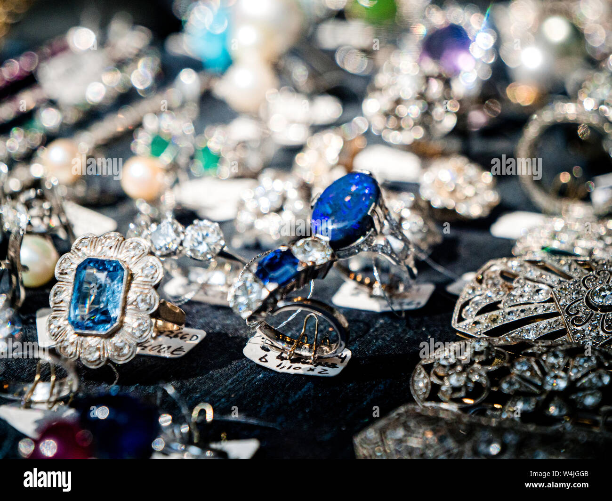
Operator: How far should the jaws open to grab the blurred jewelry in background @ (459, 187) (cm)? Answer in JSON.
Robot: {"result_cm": 1.6}
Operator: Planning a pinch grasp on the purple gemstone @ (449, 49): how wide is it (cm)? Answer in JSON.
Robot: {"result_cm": 0.9}
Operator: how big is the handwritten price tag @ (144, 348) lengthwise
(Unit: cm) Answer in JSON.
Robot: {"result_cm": 2.6}
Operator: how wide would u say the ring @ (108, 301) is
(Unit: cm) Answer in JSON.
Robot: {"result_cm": 2.0}
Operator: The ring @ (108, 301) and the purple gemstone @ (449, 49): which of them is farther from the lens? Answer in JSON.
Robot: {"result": "purple gemstone"}
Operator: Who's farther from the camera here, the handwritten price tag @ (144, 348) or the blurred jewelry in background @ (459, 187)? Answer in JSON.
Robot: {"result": "blurred jewelry in background"}
